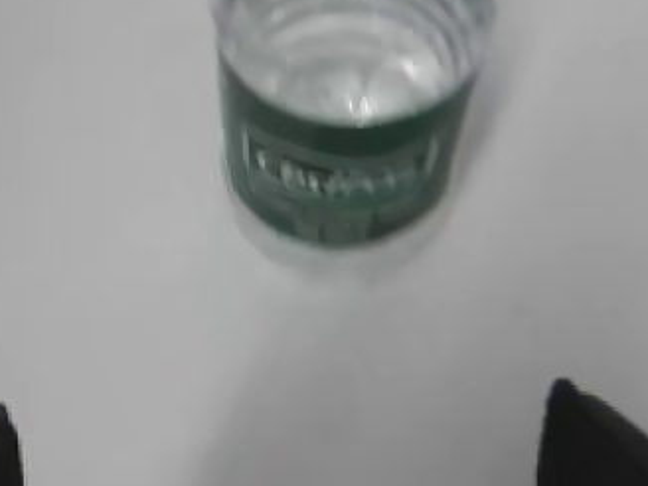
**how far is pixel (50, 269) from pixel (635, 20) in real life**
Estimated: 8.1 inches.

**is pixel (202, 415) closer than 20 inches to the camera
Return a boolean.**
true

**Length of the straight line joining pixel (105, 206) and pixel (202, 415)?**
My estimate is 2.9 inches.

